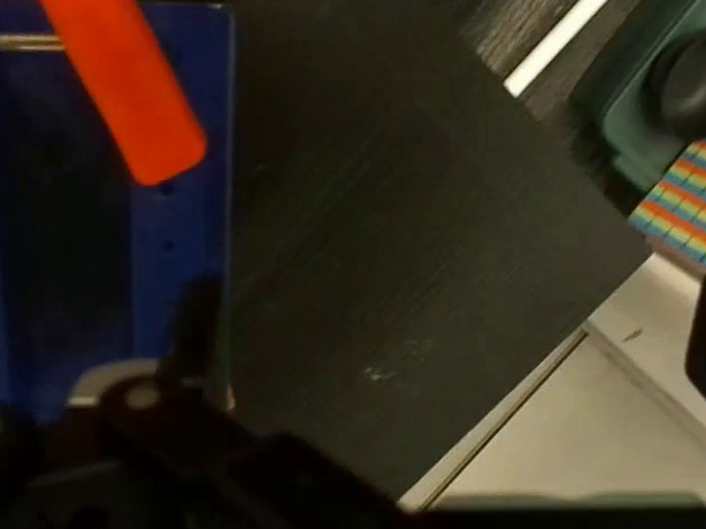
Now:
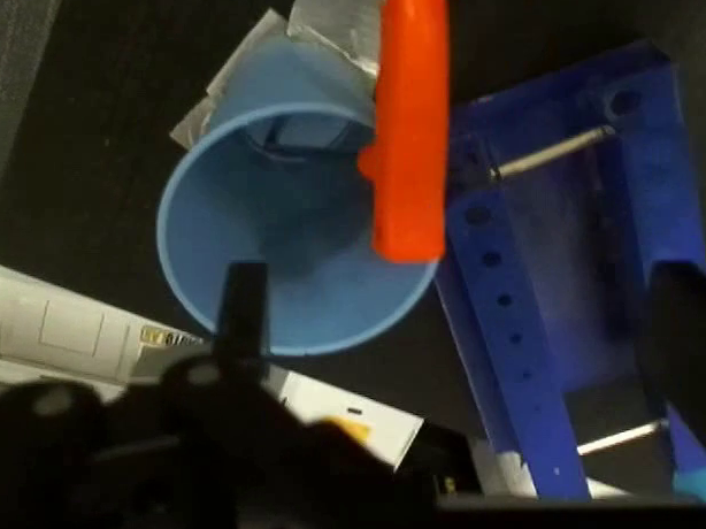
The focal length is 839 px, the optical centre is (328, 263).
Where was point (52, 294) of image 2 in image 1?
out of view
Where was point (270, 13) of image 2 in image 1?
out of view
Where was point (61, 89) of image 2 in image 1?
out of view
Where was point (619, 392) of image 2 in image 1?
hidden
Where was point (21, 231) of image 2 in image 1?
out of view
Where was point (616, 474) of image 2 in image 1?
out of view
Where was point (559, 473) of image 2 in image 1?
out of view
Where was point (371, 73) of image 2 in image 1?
out of view
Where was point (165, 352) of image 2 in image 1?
out of view
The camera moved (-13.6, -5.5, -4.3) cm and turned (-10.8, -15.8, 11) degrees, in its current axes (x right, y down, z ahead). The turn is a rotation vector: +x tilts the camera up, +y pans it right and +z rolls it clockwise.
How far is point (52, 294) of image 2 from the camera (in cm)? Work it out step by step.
Match in image 1: out of view, so can't triangulate
Depth by eye ≈ 120.9 cm
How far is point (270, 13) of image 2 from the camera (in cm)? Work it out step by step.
Match in image 1: out of view, so can't triangulate
Depth by eye ≈ 34.1 cm
